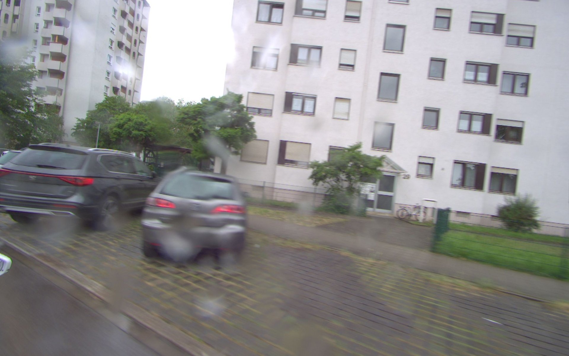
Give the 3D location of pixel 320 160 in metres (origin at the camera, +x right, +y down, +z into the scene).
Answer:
(2.02, -1.44, 17.08)

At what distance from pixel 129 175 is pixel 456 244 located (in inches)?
354

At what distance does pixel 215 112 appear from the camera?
14122 millimetres

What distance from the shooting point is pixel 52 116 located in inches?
1489

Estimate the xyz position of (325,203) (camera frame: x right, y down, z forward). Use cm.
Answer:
(205, 85, 1497)

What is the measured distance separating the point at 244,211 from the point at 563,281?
687 centimetres

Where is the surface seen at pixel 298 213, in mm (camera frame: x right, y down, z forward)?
(573, 1167, 13131)

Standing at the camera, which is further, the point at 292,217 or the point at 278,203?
the point at 278,203

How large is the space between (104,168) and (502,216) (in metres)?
17.8

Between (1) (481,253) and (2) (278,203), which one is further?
(2) (278,203)

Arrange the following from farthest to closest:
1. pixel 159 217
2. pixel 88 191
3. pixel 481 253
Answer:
1. pixel 481 253
2. pixel 88 191
3. pixel 159 217

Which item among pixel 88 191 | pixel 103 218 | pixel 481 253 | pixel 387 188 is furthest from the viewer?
pixel 387 188

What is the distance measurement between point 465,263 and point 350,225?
179 inches

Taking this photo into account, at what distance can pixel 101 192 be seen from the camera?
575 cm

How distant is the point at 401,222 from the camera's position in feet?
47.2

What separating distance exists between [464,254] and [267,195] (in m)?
12.2

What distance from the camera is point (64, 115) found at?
157 ft

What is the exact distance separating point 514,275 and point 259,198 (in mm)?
12160

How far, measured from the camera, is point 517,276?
19.9 feet

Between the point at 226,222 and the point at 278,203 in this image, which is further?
the point at 278,203

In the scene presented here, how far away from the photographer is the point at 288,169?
17.2 metres

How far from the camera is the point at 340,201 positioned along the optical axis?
14384mm

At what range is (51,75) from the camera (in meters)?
48.1
